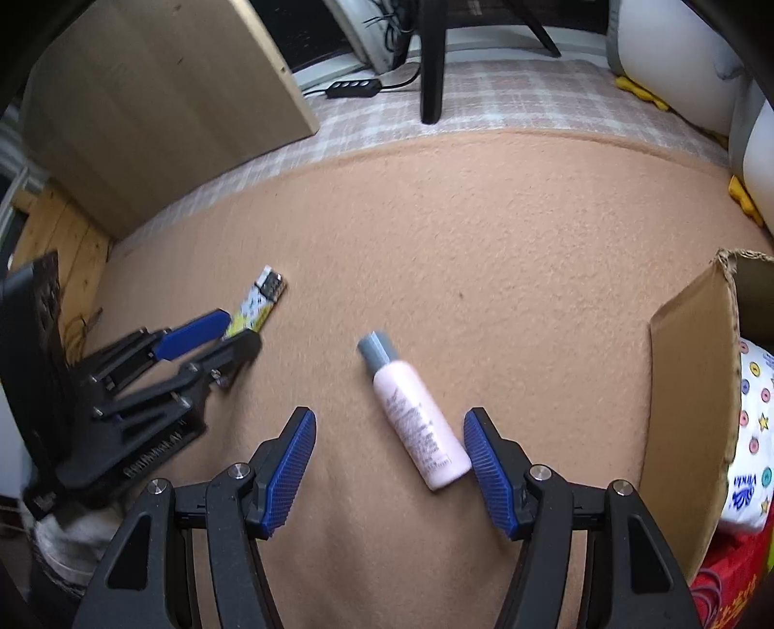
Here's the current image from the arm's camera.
Prompt: how wide is the pink bottle, more than 0.93 cm?
Response: yes

Prompt: Depth to the pink bottle, please. (in cm) A rough figure will do. Tell me briefly.
Response: About 11 cm.

